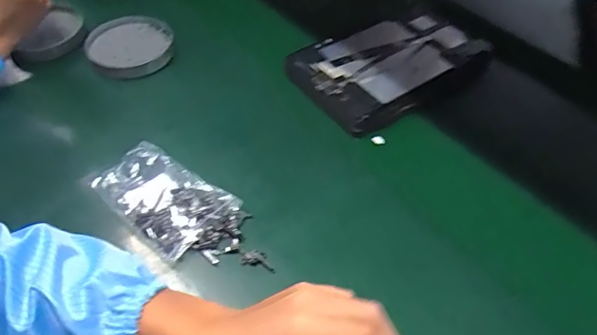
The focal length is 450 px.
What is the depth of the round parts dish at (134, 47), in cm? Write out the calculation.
Edges: (83, 47), (173, 47)
Real size ~ 12.6 cm
Size in pixels = 173 - 83 = 90 px
Depth = focal length * real size / size in pixels = 450 * 12.6 / 90 = 63.0 cm
